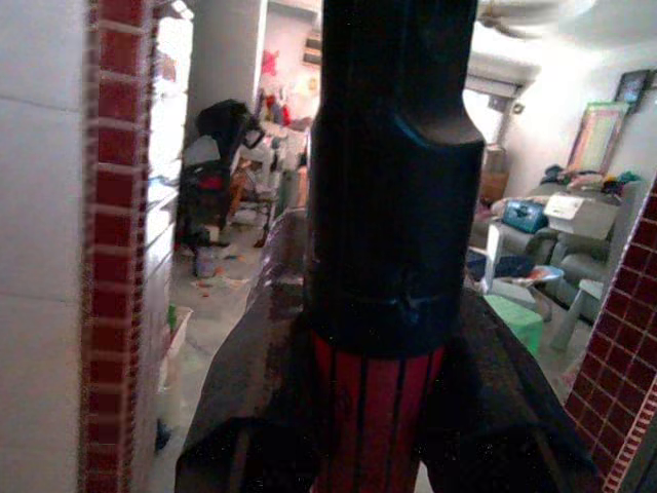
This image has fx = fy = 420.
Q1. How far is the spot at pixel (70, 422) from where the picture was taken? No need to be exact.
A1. 59 centimeters.

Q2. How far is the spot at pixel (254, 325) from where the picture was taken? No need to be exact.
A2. 6 centimeters.

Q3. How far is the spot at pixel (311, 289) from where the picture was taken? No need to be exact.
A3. 6 centimeters.

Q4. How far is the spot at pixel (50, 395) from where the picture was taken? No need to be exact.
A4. 58 centimeters.

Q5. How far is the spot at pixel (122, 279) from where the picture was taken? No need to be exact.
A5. 53 centimeters.

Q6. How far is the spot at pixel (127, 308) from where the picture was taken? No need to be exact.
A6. 54 centimeters.

